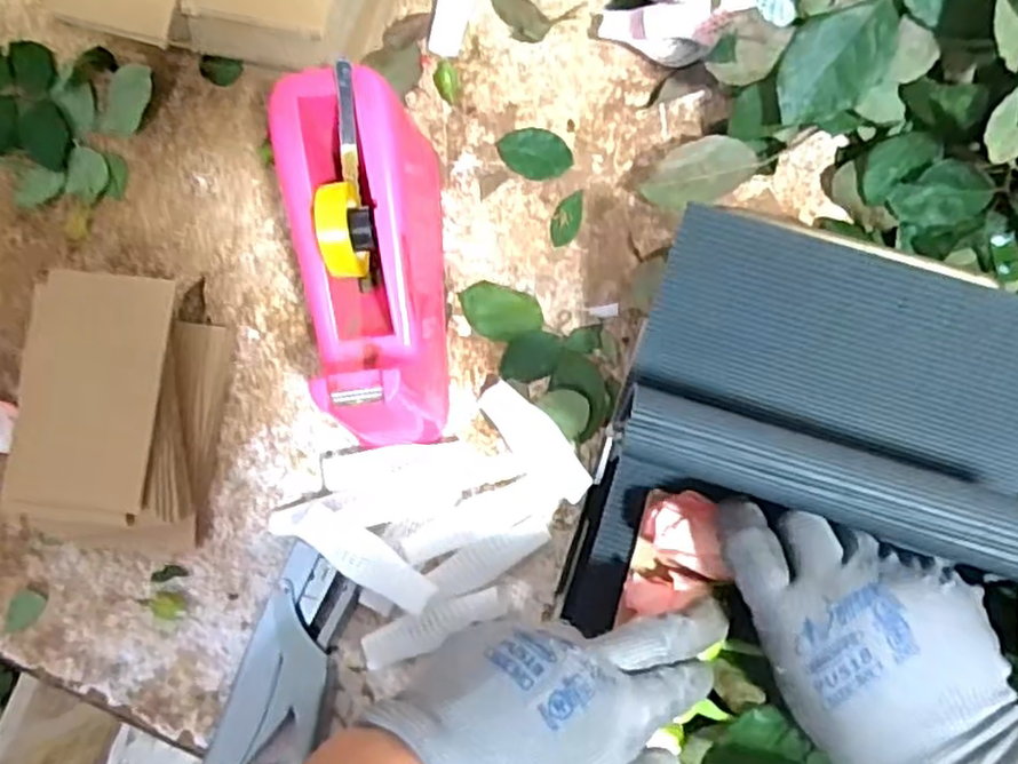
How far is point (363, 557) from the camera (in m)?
0.465
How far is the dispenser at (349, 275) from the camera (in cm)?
46.5
